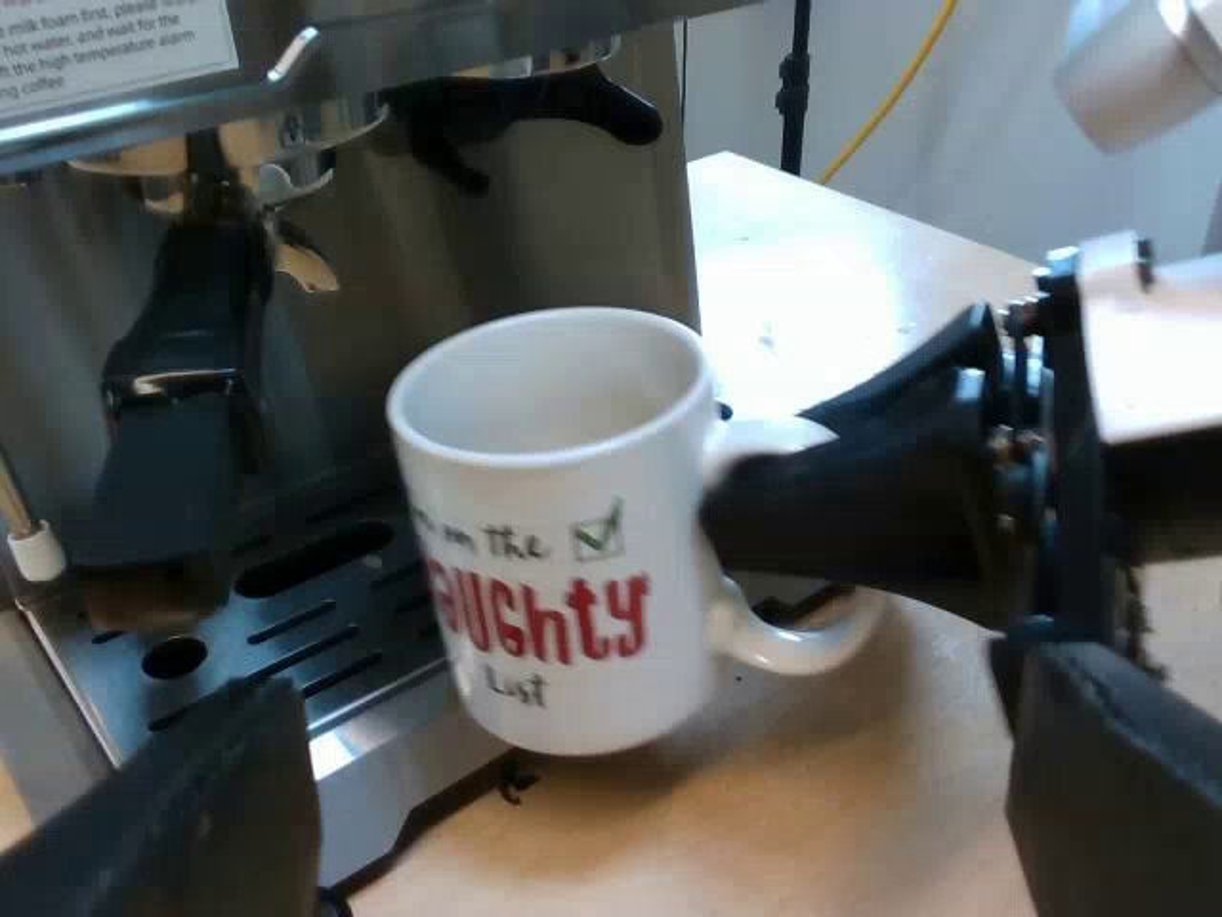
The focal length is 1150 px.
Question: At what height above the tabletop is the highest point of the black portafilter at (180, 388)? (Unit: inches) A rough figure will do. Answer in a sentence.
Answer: It reaches 8in.

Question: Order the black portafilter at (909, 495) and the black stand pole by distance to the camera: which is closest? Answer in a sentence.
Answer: The closer one is the black portafilter.

